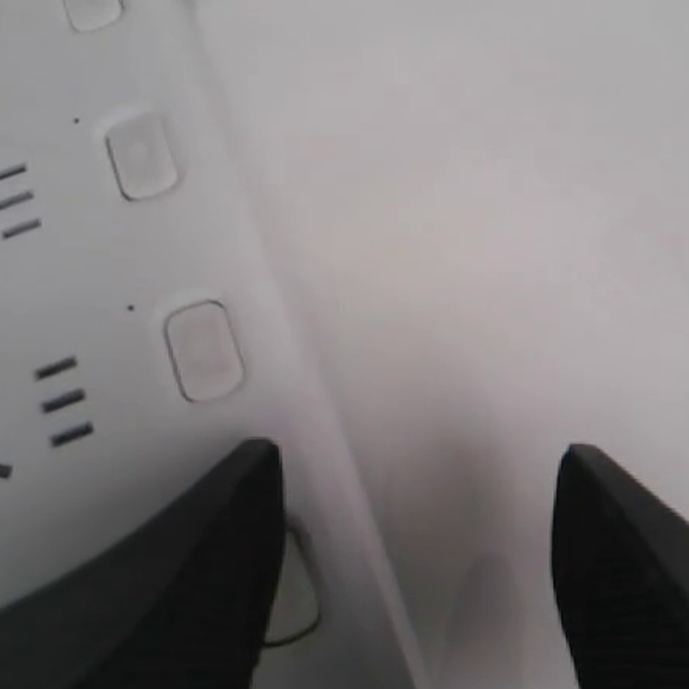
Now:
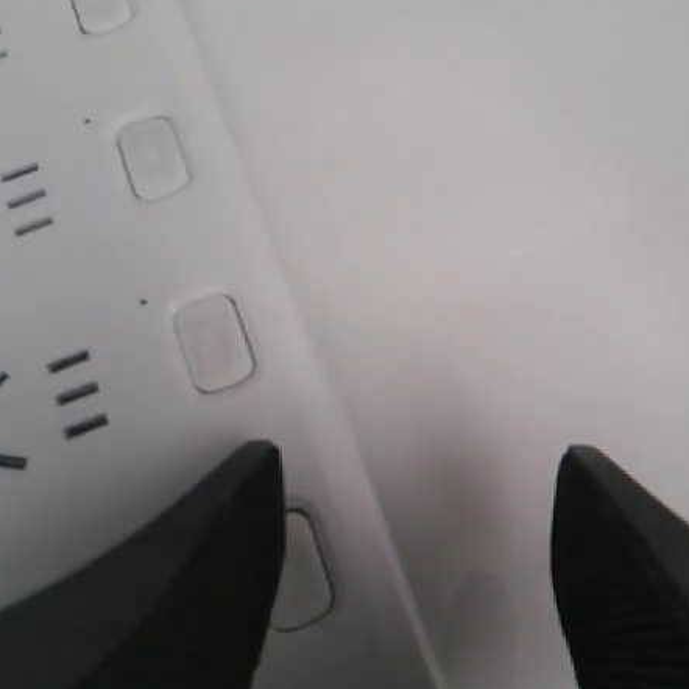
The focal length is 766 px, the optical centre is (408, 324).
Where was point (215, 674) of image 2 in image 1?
on the gripper
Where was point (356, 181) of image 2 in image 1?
[421, 327]
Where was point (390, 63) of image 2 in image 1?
[458, 185]
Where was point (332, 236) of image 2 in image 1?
[396, 393]
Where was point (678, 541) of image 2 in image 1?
on the gripper
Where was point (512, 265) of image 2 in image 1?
[601, 432]
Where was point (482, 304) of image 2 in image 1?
hidden
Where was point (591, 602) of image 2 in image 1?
on the gripper
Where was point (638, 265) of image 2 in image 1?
out of view
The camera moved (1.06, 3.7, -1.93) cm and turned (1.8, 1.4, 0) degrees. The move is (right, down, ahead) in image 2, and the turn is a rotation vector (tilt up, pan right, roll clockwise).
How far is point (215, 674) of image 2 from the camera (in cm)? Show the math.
In image 1: it moves with the camera, so can't triangulate
Depth by eye ~ 8.8 cm
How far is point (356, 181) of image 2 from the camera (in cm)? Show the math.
In image 1: (421, 327)
Lens distortion: small
With the camera's turn undone = (421, 327) rotated by (-1.8, -1.4, 0) degrees = (402, 351)
Disparity in y = 351 - 181 = 170 px
Pixels from centre = 351 - 324 = 27 px
Depth = (focal length * move down - pixels from centre * move ahead) / disparity = (766 * 3.7 - 27 * (-1.93)) / 170 = (2834.2 - (-52.11)) / 170 = 2886.31 / 170 = 17.0 cm
